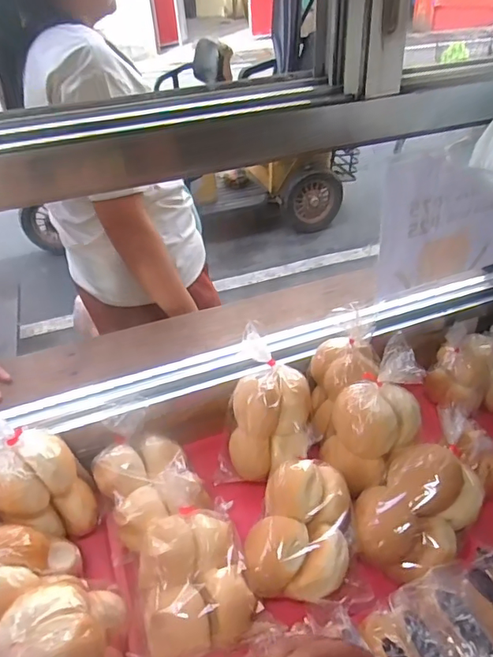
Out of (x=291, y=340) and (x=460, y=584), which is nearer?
(x=460, y=584)

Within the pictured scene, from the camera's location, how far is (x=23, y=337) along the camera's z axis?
223.5 cm

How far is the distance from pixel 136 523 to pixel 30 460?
142mm

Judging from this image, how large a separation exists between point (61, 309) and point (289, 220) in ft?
4.069

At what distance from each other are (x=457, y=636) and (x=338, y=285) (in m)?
0.641

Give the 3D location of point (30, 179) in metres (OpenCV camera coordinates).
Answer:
(-0.402, -0.278, 0.952)

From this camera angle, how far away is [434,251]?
0.752 m

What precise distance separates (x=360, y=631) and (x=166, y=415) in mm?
346

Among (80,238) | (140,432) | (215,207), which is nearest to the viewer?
(140,432)

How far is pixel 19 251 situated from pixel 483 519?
2388 millimetres

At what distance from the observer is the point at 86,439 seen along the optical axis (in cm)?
70.5

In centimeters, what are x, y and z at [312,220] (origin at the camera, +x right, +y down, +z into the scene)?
(35.4, -57.7, 266.7)

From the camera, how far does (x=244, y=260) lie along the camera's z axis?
102.97 inches

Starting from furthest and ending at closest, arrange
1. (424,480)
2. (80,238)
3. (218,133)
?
(80,238), (218,133), (424,480)

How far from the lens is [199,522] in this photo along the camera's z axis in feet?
1.860

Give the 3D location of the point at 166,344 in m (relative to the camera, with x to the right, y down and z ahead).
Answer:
(-0.141, 0.028, 0.894)

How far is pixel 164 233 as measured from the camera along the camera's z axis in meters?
1.047

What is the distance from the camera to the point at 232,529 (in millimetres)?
583

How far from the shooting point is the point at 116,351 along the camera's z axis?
2.863ft

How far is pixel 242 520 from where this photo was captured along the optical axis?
0.673m

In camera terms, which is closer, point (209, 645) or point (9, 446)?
point (209, 645)

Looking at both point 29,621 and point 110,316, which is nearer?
point 29,621

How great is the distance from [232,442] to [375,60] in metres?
0.491
